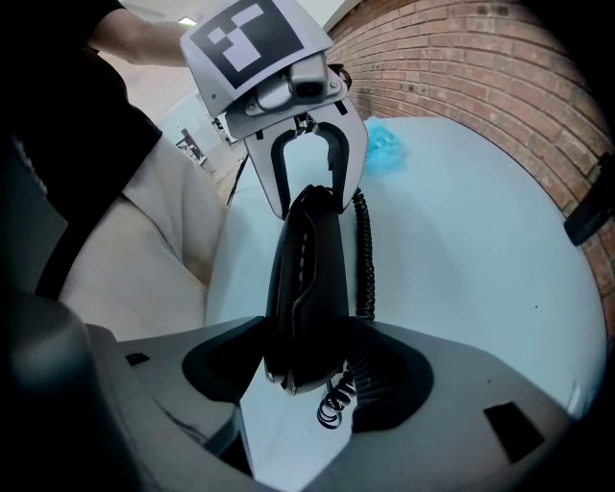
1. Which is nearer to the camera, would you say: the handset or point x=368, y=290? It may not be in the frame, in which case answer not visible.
The handset is closest.
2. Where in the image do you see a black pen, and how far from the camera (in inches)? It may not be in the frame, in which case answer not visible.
not visible
